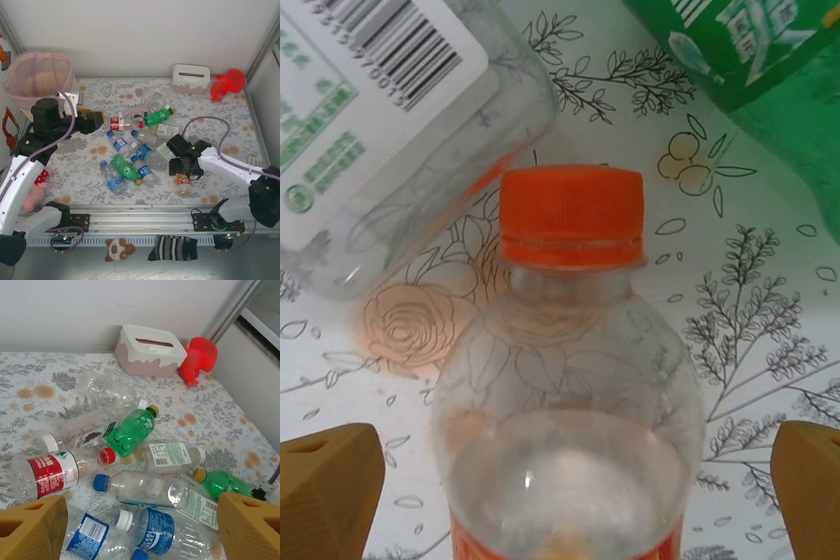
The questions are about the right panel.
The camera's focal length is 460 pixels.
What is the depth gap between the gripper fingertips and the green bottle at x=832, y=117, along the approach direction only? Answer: The green bottle at x=832, y=117 is 17mm ahead.
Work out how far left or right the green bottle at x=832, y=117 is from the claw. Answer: Best guess: 45mm right.
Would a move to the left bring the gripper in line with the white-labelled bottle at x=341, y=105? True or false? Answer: true
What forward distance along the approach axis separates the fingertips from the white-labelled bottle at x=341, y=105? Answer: That'd be 16mm.
